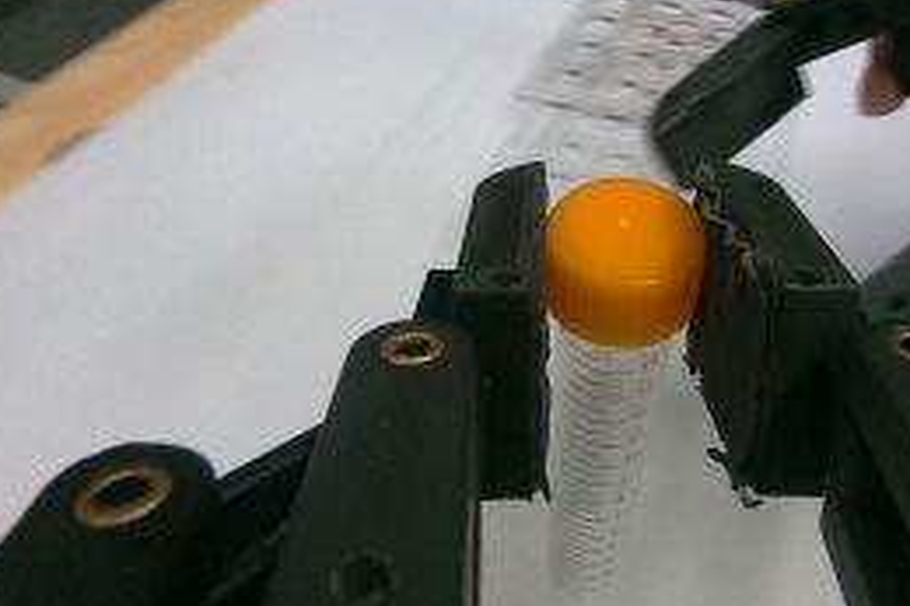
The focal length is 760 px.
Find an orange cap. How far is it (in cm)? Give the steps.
Position in the image: (624, 229)
Opposite edges: (624, 180), (624, 345)
Span in pixels = 345 - 180 = 165 px
True span ≈ 2.3 cm
Distance = focal length × true span / span in pixels = 760 × 2.3 / 165 = 10.6 cm
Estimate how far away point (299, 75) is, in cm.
44.3
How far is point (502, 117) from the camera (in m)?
0.41
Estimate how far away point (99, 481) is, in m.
0.06
